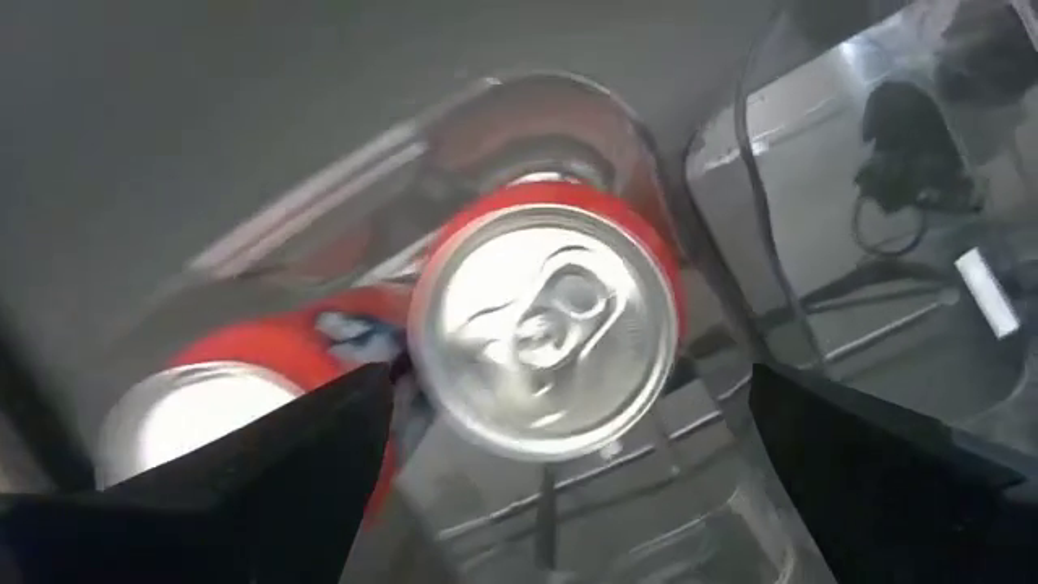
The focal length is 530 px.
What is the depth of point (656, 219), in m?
0.225
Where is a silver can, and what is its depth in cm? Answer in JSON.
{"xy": [542, 326], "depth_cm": 10.8}
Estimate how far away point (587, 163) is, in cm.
22.5
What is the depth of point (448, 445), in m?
0.246
